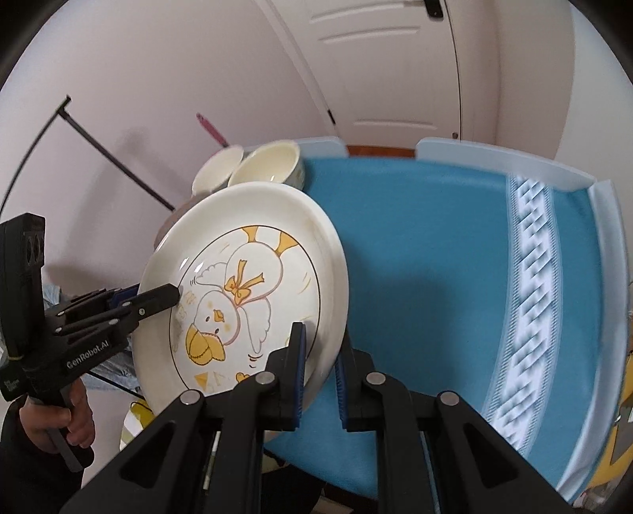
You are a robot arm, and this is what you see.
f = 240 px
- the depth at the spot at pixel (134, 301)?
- approx. 13.0cm
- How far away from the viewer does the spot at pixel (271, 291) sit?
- approx. 14.6cm
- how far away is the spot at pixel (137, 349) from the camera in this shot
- approx. 13.9cm
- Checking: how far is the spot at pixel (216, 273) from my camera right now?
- approx. 16.7cm
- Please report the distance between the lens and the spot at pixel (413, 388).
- approx. 18.5cm
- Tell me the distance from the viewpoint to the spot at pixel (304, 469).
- approx. 18.4cm
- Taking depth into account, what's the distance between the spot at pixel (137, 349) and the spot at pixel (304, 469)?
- approx. 19.5cm
